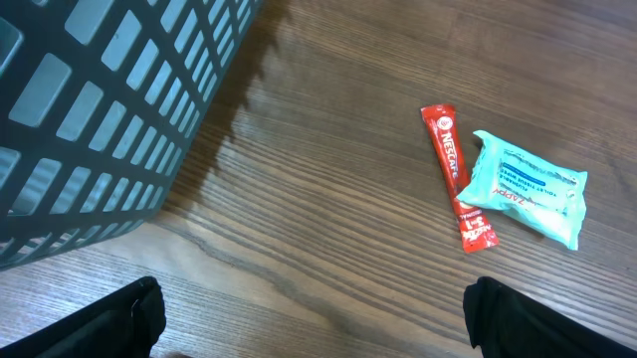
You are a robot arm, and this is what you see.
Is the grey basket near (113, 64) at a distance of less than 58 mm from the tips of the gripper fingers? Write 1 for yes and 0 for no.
0
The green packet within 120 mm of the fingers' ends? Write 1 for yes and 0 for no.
0
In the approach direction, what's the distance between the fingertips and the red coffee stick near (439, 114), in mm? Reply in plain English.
About 261 mm, forward only.
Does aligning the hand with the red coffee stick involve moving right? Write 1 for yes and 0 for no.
1
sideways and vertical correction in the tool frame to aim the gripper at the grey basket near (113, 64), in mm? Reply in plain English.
It's 95 mm left and 55 mm up.
